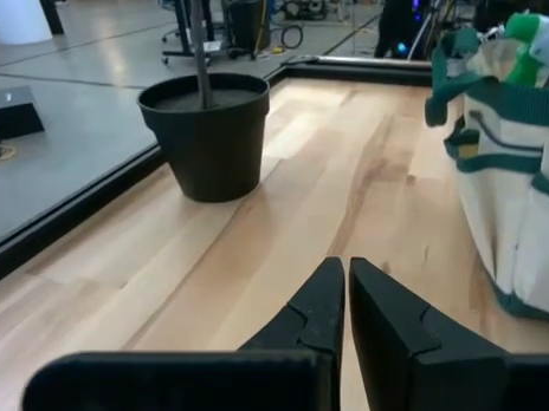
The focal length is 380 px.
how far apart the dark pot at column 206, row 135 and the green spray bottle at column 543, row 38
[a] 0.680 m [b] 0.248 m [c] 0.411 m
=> b
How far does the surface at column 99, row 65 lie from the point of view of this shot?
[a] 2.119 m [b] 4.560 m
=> b
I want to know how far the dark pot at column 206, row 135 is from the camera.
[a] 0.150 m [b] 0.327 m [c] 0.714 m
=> b
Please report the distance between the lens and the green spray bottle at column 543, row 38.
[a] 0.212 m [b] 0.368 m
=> a
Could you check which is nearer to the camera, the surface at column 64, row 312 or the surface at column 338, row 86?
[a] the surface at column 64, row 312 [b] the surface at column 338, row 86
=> a
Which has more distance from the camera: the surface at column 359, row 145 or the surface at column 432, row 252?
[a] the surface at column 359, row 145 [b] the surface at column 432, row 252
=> a
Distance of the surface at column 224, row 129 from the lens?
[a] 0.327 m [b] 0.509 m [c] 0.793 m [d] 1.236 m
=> a
